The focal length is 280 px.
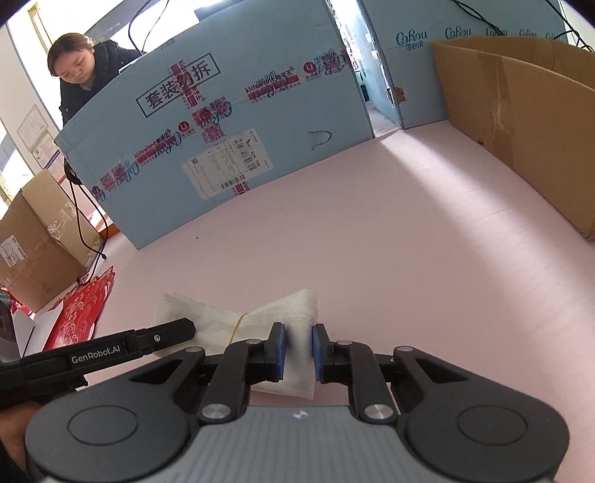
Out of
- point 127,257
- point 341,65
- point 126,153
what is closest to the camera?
point 341,65

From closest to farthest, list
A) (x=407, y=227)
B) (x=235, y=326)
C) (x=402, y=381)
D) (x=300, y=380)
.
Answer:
(x=402, y=381)
(x=300, y=380)
(x=235, y=326)
(x=407, y=227)

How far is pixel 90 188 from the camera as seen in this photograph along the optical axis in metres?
0.378

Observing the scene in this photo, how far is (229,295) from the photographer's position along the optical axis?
0.949 ft

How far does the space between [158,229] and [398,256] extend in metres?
0.417

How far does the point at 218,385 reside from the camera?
67 millimetres

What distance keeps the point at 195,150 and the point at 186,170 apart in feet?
0.123

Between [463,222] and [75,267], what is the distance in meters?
0.788

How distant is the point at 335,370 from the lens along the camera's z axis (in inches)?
3.66

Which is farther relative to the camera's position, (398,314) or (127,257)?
(127,257)

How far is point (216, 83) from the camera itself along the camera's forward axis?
0.322 meters

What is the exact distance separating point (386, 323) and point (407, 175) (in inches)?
7.93

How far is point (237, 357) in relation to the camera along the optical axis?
0.085 m

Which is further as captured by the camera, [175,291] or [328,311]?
[175,291]

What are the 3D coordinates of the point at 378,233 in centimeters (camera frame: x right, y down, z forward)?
(7.7, -3.0, 26.5)

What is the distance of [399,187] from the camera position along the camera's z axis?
0.993 ft

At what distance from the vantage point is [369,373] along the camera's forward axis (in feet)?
0.247

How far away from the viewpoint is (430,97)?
355 mm

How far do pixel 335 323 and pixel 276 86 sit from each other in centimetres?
32.9

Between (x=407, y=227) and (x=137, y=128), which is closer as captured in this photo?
(x=407, y=227)

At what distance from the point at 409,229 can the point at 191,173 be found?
33.8cm

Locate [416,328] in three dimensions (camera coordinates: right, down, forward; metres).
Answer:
(0.085, 0.046, 0.185)

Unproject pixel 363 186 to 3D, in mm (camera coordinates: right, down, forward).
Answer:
(80, -97, 331)
